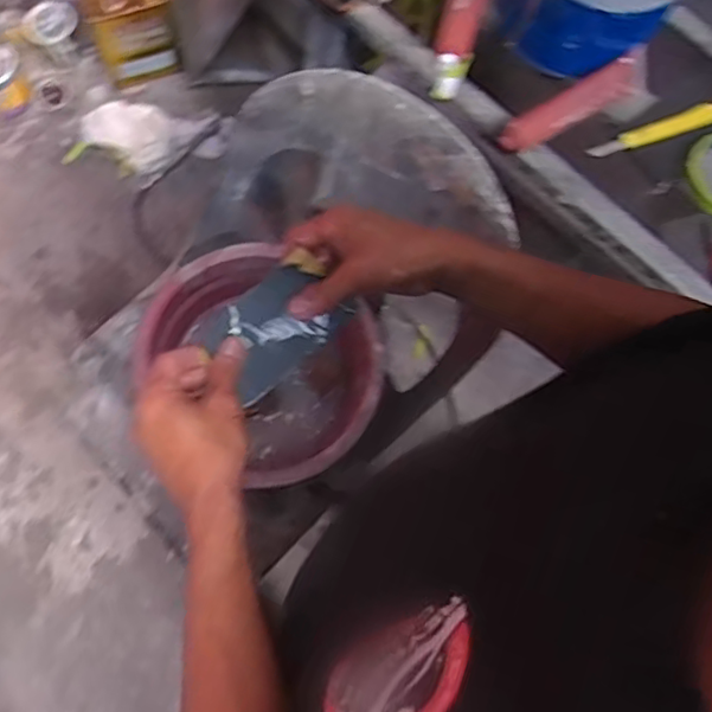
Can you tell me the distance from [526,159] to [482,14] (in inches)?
7.06

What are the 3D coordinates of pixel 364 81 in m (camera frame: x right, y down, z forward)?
(0.009, -0.289, 0.728)

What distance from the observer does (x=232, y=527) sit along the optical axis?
0.458 meters

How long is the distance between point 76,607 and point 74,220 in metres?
0.772

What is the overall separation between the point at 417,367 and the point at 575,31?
887 millimetres

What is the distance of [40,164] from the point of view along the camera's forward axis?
1.535 m

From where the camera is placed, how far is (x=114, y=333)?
1.014 m

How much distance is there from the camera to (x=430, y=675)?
0.276 m

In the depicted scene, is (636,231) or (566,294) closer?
(566,294)

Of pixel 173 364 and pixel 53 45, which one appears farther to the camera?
pixel 53 45

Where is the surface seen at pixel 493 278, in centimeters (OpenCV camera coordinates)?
(9.8, -5.8, 53.0)

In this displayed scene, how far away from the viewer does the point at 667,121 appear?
77.3cm

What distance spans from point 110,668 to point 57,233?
86.0 centimetres

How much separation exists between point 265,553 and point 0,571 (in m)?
0.659

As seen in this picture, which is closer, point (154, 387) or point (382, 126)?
point (154, 387)

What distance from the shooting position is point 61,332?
1.457 metres

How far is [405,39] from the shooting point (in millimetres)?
759

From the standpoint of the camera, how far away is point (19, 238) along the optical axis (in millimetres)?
1460

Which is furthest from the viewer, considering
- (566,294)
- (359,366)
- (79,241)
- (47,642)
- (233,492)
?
(79,241)

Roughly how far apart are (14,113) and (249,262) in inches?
40.07

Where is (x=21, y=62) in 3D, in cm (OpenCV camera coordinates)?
(-73.9, -64.9, 145.3)

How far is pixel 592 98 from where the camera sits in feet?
2.469

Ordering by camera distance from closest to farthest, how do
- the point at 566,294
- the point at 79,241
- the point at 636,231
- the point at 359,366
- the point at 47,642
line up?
the point at 566,294
the point at 636,231
the point at 359,366
the point at 47,642
the point at 79,241
